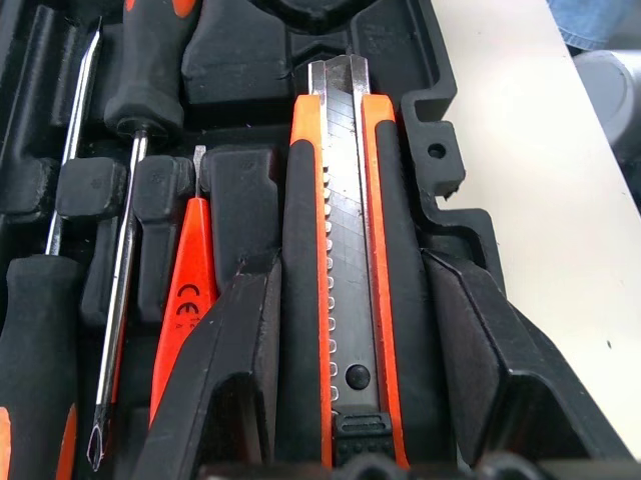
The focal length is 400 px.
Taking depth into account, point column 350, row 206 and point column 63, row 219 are 0.083 meters apart.
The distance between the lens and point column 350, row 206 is 0.097 meters.
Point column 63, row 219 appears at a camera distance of 0.113 meters.
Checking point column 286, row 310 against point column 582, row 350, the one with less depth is point column 286, row 310.
